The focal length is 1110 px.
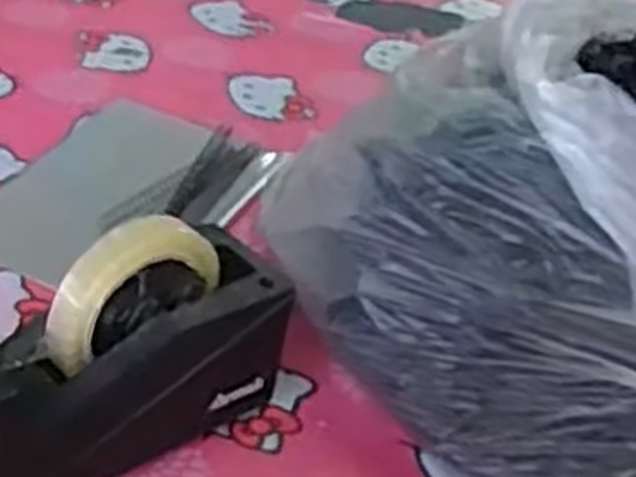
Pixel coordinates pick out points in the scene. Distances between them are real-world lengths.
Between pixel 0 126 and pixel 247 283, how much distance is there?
1.237 feet

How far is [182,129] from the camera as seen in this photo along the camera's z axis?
0.954 m

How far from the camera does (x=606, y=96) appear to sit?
649mm

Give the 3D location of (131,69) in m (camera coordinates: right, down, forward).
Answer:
(-0.178, -0.163, 1.060)

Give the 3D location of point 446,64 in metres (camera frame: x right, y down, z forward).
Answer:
(0.075, -0.108, 0.734)

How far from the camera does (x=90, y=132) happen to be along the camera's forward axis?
0.934 m

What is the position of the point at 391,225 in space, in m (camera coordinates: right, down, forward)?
(0.039, -0.008, 0.672)

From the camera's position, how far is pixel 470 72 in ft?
2.351

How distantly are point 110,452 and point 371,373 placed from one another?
0.161 meters

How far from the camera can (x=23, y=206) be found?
819 millimetres

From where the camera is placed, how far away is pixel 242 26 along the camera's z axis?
117.5 cm

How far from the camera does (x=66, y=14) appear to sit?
1142 mm

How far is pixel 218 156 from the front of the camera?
918mm

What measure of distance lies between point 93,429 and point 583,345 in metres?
0.266

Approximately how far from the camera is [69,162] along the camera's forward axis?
0.882 meters
